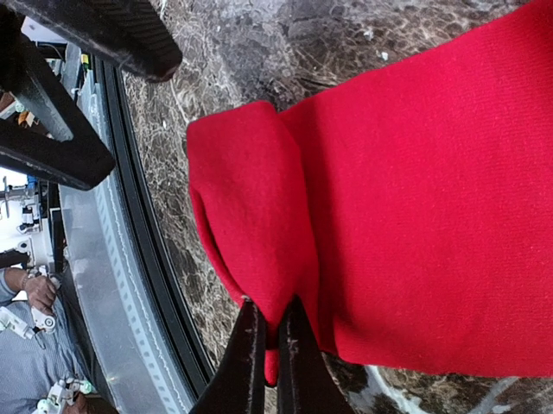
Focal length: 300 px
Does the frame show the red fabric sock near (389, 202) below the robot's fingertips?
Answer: No.
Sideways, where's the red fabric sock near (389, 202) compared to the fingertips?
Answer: 28 millimeters to the right.
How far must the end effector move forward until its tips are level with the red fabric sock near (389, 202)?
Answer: 7 millimeters.
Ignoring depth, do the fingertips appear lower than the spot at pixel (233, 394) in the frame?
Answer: No.
